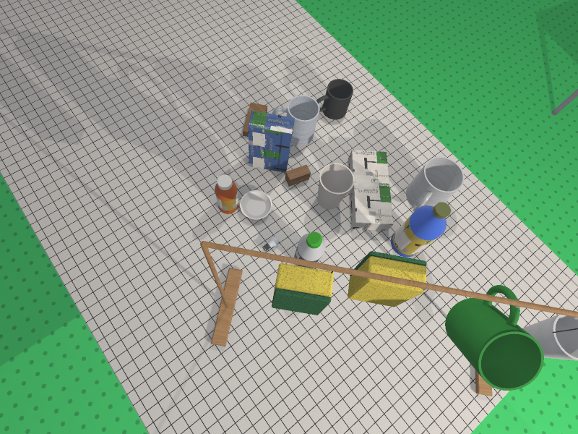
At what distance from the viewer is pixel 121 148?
927mm

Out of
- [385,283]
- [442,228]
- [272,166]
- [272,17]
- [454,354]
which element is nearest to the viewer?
[385,283]

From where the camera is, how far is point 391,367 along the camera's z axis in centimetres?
78.0

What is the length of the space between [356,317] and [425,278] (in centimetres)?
39.4

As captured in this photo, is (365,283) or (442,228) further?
(442,228)

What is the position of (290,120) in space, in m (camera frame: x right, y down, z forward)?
(0.004, -0.205, 0.801)

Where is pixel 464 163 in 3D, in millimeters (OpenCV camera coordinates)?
(935, -286, 2006)

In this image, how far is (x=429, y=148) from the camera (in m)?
1.00

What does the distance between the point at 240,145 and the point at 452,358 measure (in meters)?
0.69

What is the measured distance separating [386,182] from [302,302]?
529mm

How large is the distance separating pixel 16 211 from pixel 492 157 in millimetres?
2367

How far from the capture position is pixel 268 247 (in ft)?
2.76

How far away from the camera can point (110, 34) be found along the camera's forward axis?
41.94 inches

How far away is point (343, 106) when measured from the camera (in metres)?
0.97

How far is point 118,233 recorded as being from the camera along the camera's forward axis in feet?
2.77

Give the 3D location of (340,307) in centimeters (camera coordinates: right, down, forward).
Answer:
(11.2, 19.7, 82.0)

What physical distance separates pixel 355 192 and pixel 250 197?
0.25 m

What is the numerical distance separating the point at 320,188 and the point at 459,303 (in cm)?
39.9

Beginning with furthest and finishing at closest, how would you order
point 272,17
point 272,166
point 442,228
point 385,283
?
point 272,17, point 272,166, point 442,228, point 385,283

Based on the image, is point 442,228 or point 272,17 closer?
point 442,228

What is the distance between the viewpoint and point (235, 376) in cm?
75.0

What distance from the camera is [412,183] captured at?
2.970 ft

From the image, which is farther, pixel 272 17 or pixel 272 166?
pixel 272 17
